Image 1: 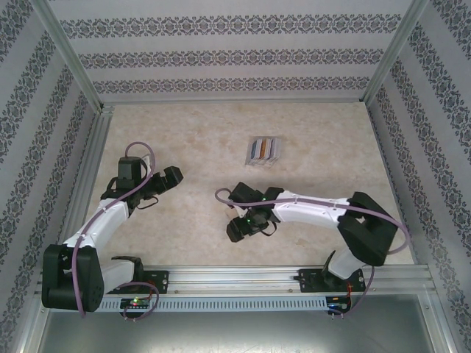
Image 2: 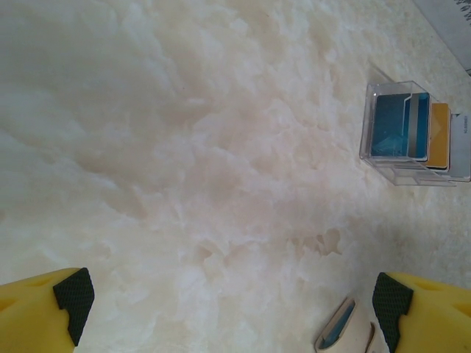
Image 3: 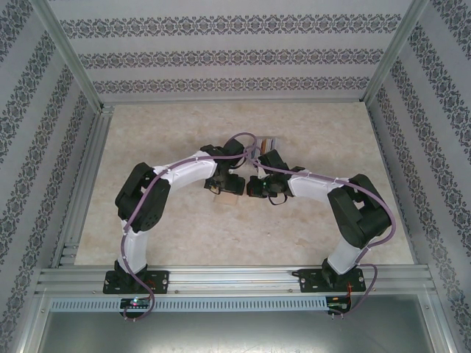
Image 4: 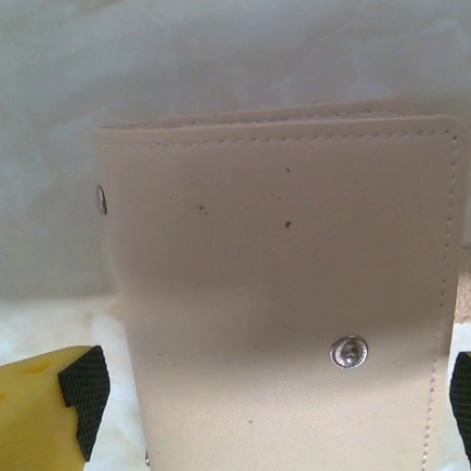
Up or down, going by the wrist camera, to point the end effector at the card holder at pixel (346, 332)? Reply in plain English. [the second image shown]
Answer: For pointing at the card holder at pixel (346, 332), the required shift in the wrist image is down.
